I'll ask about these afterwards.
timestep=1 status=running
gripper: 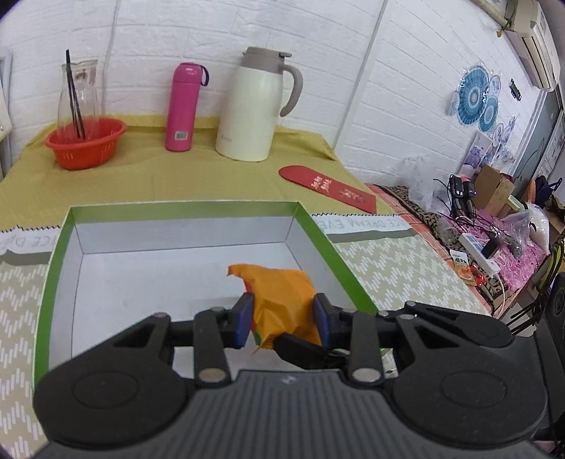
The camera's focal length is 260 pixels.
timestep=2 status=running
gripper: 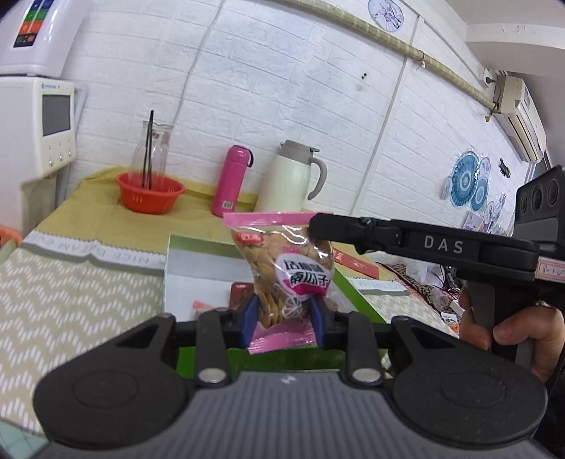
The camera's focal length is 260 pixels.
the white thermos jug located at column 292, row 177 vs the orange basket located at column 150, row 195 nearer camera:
The orange basket.
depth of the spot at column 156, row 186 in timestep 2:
56.5 cm.
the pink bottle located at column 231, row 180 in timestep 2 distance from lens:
68.2 cm.
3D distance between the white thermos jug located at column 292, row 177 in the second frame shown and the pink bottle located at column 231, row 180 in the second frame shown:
16.4 cm.
